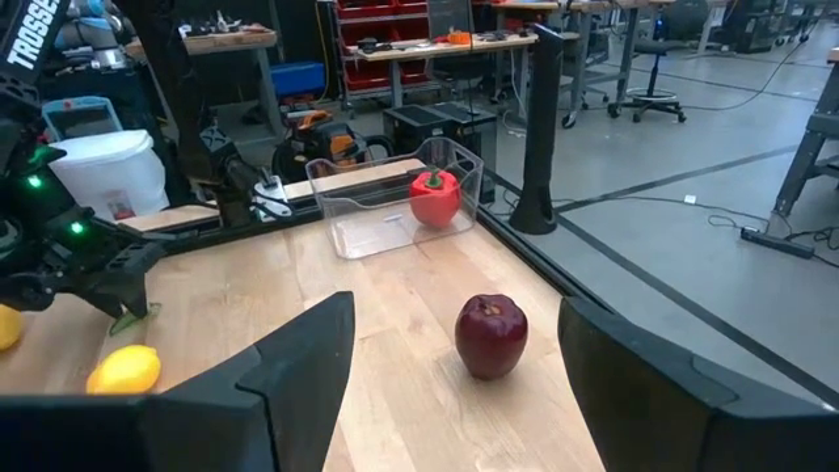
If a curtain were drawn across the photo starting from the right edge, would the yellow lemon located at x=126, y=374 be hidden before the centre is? No
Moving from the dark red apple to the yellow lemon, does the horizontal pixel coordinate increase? No
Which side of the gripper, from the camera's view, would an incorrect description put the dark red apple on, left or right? Left
